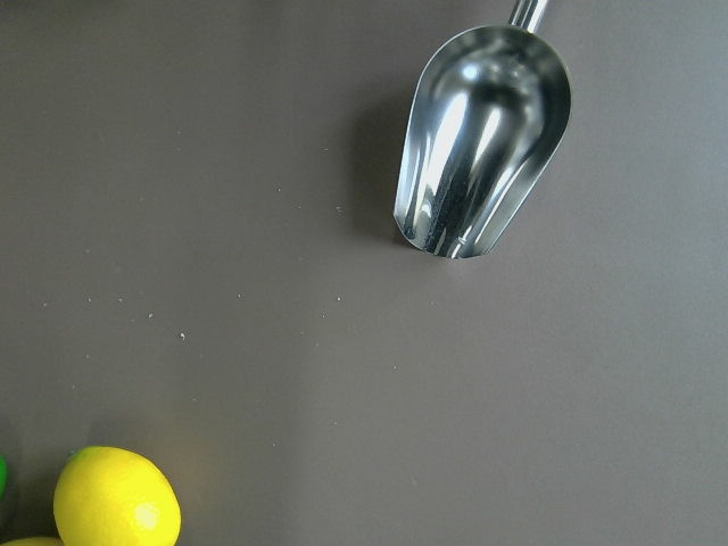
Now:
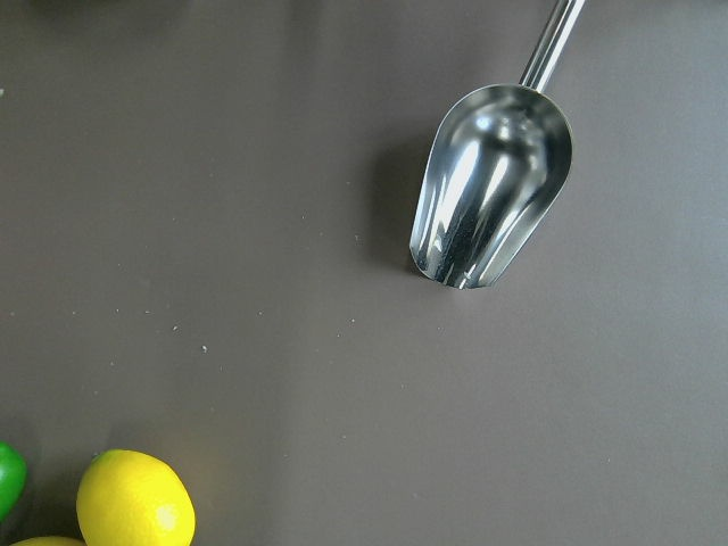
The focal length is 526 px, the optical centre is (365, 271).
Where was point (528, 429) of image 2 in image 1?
[534, 406]
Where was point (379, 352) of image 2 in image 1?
[368, 331]
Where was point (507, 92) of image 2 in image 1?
[496, 35]
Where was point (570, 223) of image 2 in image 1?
[573, 179]
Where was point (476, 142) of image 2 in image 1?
[463, 94]
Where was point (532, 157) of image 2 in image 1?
[527, 107]
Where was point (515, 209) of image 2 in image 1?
[511, 166]
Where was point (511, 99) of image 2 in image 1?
[500, 43]
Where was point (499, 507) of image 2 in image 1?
[506, 491]
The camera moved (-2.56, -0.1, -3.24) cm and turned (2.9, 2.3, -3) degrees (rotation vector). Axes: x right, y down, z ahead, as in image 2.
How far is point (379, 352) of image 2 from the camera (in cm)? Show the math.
Match in image 1: (368, 331)
Lens distortion: small
Corrected for the turn = (368, 331) rotated by (-2.9, -2.3, 3) degrees = (343, 358)
Disparity in x = 343 - 379 = -36 px
Pixels from centre = 343 - 365 = -22 px
Depth = (focal length * move right - pixels from centre * move ahead) / disparity = (526 * (-2.56) - (-22) * (-3.24)) / (-36) = (-1346.56 - 71.28) / (-36) = -1417.84 / (-36) = 39.4 cm
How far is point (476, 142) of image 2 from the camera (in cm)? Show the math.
Match in image 1: (463, 94)
Lens distortion: small
Corrected for the turn = (463, 94) rotated by (-2.9, -2.3, 3) degrees = (448, 129)
Disparity in x = 448 - 476 = -28 px
Pixels from centre = 448 - 365 = 83 px
Depth = (focal length * move right - pixels from centre * move ahead) / disparity = (526 * (-2.56) - 83 * (-3.24)) / (-28) = (-1346.56 - (-268.92)) / (-28) = -1077.64 / (-28) = 38.5 cm
